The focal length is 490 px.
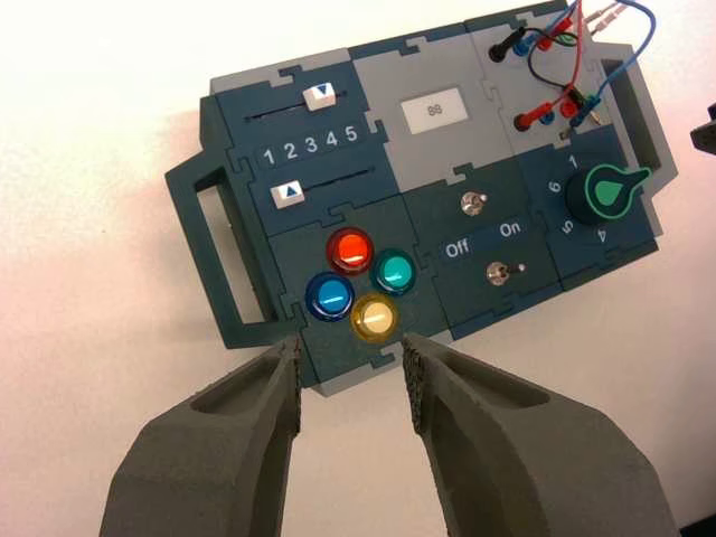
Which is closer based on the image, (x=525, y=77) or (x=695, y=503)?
(x=525, y=77)

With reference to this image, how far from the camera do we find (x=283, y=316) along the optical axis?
310mm

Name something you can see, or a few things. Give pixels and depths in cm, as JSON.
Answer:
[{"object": "yellow button", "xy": [373, 319], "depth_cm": 31.9}]

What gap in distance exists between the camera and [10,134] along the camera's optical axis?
0.322 meters

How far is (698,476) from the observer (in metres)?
0.514

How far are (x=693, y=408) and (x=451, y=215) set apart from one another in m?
0.367

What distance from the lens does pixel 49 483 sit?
1.038 feet

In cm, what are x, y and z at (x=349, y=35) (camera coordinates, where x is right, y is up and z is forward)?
(-0.8, 19.5, 40.4)

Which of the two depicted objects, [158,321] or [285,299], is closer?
[285,299]

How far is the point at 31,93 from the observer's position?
32.8cm

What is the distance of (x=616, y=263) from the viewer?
0.397 m

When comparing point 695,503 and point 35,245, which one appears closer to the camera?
point 35,245

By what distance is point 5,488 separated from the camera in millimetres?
307

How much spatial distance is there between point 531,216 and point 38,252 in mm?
360

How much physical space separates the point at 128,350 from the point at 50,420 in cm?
6.9

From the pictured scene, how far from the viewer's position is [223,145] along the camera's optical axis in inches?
12.09

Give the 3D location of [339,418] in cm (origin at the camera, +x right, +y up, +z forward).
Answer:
(-1.5, -12.0, 38.6)

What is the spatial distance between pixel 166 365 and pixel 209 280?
0.081m
